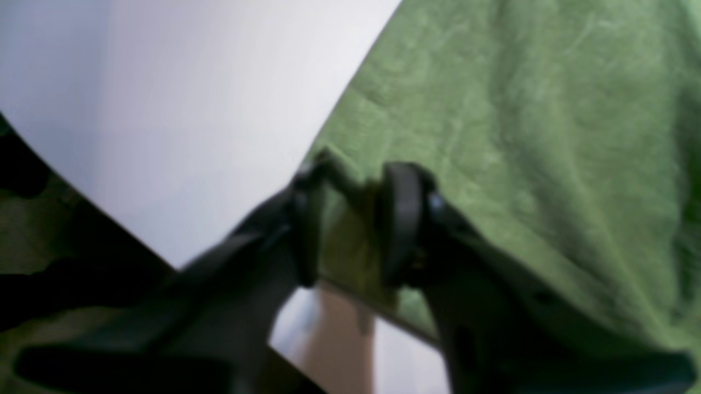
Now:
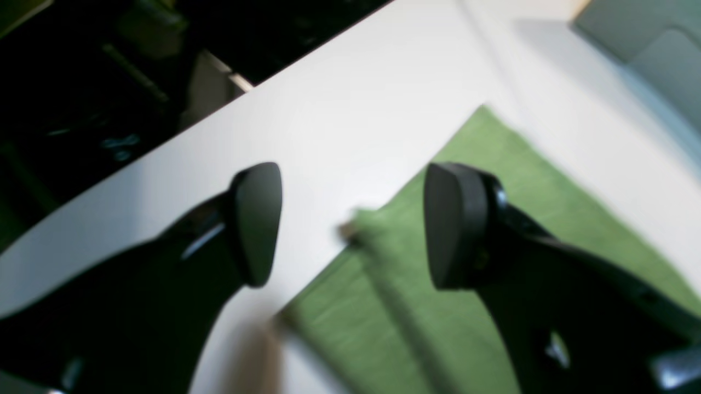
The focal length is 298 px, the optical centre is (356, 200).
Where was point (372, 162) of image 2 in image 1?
out of view
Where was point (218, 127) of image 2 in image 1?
out of view
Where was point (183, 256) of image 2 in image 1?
on the gripper
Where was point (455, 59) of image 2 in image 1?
out of view
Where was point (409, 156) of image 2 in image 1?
out of view
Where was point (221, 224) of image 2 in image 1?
on the gripper
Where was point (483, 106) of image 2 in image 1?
out of view
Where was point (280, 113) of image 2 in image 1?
out of view
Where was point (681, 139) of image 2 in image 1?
out of view
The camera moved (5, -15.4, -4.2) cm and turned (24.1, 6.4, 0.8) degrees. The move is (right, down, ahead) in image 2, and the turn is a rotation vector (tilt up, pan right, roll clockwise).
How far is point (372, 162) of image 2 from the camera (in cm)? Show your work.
In image 1: out of view, so can't triangulate
Depth ≈ 28.5 cm
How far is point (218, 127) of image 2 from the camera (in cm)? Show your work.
In image 1: out of view, so can't triangulate
Depth ≈ 26.6 cm
